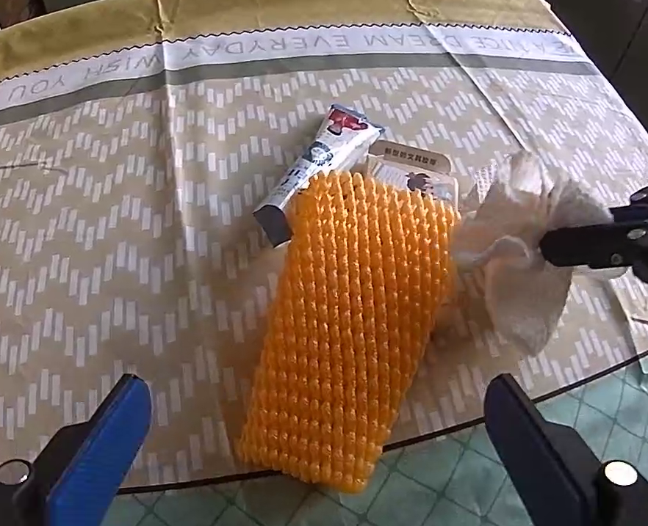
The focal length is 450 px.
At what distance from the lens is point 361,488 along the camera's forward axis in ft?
0.518

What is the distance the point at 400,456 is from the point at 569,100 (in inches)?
13.24

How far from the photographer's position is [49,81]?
305 millimetres

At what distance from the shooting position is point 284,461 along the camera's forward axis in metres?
0.157

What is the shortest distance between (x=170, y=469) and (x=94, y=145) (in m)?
0.211

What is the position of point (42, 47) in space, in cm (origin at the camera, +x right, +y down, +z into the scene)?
(-25.5, -19.7, 31.9)

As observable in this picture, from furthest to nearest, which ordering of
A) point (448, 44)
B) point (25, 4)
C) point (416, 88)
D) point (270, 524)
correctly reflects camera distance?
point (25, 4) → point (448, 44) → point (416, 88) → point (270, 524)

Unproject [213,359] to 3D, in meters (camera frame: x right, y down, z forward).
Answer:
(-0.051, 0.044, 0.201)

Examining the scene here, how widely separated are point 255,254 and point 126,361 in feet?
0.280

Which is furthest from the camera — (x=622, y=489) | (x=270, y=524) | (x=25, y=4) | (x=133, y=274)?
(x=25, y=4)

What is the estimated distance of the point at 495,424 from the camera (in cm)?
10.5

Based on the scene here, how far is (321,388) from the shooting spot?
0.550 ft

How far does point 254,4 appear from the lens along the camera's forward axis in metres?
0.361

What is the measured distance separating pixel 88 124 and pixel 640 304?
0.389 m

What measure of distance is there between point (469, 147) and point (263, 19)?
0.218m

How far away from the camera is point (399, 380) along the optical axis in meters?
0.172

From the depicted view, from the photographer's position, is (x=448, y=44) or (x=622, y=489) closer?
(x=622, y=489)

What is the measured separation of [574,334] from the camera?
0.731 feet

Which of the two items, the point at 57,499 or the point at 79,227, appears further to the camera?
the point at 79,227

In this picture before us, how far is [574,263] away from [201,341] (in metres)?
0.167

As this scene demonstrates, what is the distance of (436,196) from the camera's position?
24.5 cm

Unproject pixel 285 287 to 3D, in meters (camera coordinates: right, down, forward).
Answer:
(-0.016, 0.010, 0.187)

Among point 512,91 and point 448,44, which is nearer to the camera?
point 512,91
